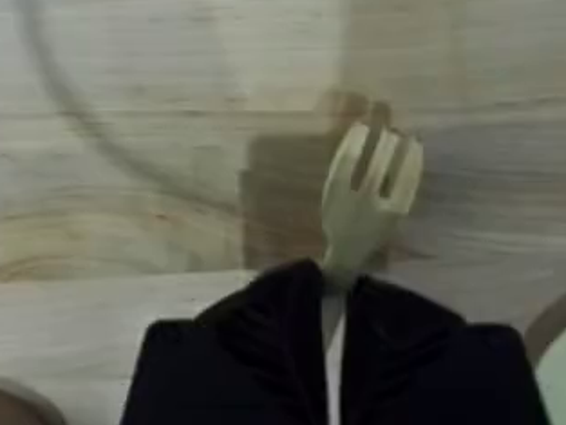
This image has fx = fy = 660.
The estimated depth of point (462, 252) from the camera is 22.0 cm.
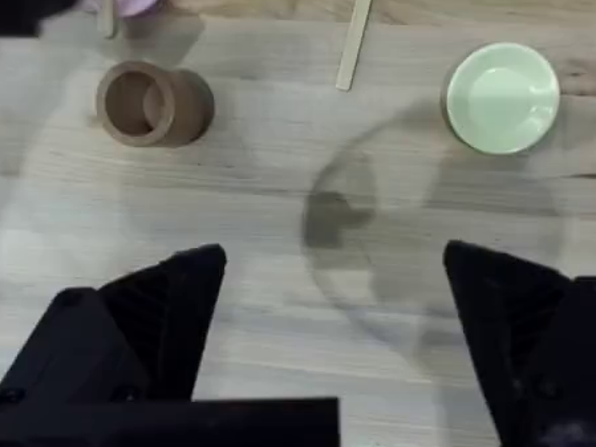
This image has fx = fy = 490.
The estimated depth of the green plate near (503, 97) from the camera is 34.7 cm.
